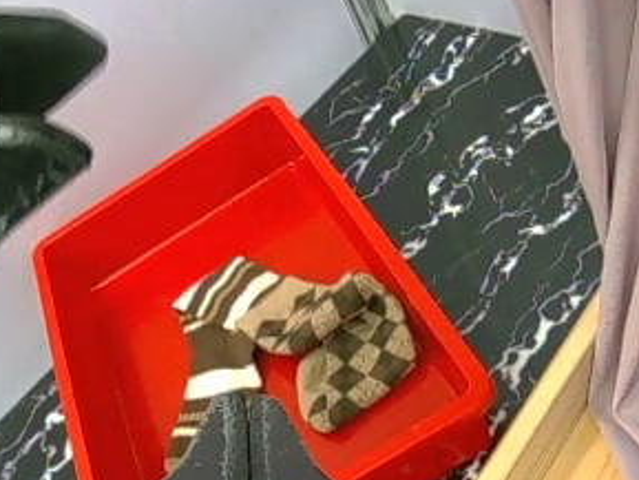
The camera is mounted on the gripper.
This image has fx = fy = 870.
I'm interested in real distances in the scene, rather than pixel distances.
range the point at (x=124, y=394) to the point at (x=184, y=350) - 67 mm
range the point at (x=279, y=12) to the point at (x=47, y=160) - 833 mm
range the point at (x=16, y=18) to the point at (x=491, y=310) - 562 mm
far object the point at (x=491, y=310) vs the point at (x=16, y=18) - the point at (x=491, y=310)
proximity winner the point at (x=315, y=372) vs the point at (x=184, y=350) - the point at (x=315, y=372)
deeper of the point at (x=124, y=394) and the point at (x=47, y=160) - the point at (x=124, y=394)
